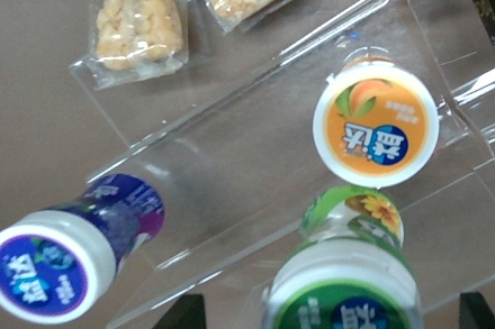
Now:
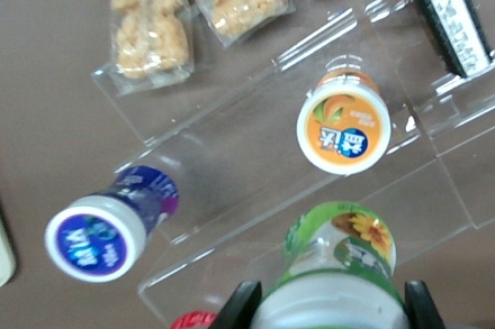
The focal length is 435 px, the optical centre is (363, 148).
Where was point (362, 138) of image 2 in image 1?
[401, 139]
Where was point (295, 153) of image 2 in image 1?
[308, 161]
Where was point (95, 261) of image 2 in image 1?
[44, 296]
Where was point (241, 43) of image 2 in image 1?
[246, 31]
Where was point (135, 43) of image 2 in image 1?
[118, 26]
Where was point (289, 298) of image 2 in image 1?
moved
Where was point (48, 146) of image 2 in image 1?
[21, 151]
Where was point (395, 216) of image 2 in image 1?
[423, 238]
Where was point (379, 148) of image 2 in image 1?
[423, 153]
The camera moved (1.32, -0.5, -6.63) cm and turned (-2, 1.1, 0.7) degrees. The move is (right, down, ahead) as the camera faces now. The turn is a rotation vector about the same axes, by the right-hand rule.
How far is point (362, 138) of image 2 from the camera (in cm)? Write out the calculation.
Match in image 1: (401, 139)
Lens distortion: small
Corrected for the turn = (401, 139) rotated by (2, -1.1, -0.7) degrees = (392, 123)
Parallax in x = 392 − 362 = 30 px
Pixels from centre = 392 − 363 = 29 px
Depth = (focal length × move right − pixels from centre × move ahead) / parallax = (435 × 1.32 − 29 × (-6.63)) / 30 = (574.2 − (-192.27)) / 30 = 766.47 / 30 = 25.5 cm
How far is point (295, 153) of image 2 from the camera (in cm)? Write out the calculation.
Match in image 1: (308, 161)
Lens distortion: small
Corrected for the turn = (308, 161) rotated by (2, -1.1, -0.7) degrees = (300, 147)
Parallax in y = 147 − 153 = -6 px, too small to triangulate
Estimated depth ≈ 43.4 cm
